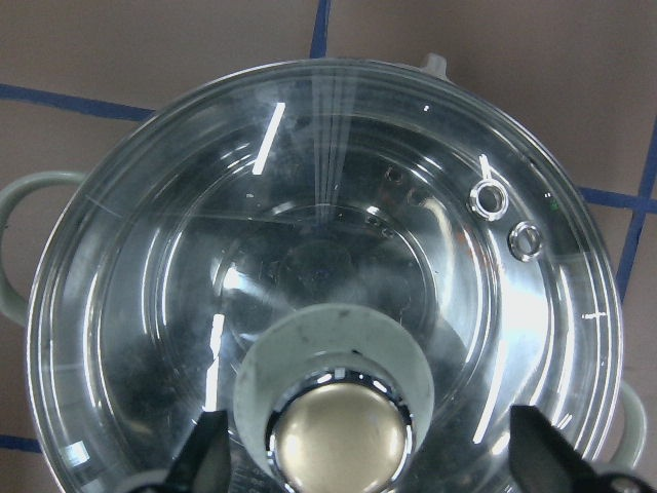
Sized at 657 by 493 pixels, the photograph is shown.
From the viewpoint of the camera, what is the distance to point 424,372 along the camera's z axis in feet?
0.538

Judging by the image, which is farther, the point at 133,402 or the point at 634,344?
the point at 634,344

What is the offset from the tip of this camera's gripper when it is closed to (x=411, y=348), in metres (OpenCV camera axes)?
(0.015, -0.023, 0.001)

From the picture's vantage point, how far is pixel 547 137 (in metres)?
0.321

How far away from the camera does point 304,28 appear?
305 millimetres

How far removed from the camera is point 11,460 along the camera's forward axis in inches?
13.04

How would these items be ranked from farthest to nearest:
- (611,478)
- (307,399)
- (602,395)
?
1. (602,395)
2. (307,399)
3. (611,478)

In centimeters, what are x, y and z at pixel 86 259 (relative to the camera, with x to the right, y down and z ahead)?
(-9.5, 0.5, 18.6)

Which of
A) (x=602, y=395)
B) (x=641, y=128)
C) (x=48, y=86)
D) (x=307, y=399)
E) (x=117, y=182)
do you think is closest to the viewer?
(x=307, y=399)

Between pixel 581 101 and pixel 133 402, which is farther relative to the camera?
pixel 581 101

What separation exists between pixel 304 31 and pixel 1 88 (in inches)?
7.70

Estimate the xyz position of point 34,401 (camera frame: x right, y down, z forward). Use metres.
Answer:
(-0.114, 0.059, 0.182)

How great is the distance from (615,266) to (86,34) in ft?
1.263

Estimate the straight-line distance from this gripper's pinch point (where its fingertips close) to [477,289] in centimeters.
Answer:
10.1

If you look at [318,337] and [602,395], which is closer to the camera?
[318,337]

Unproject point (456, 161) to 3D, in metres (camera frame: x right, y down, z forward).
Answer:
(0.054, -0.036, 0.205)

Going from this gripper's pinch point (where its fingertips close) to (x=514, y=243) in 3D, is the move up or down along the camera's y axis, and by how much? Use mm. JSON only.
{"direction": "up", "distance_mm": 59}

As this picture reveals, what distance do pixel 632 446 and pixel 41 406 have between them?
257mm

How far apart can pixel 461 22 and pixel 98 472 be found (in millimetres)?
319

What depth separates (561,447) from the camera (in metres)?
0.118

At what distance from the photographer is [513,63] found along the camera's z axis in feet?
1.029

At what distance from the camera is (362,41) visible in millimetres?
307

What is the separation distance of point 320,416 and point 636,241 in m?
0.300

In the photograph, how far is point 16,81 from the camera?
30.0 centimetres

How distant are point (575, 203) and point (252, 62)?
21.3 centimetres

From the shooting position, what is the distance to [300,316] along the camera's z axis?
157mm

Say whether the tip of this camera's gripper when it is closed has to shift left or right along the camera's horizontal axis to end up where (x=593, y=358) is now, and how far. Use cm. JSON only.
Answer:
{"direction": "right", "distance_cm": 10.2}
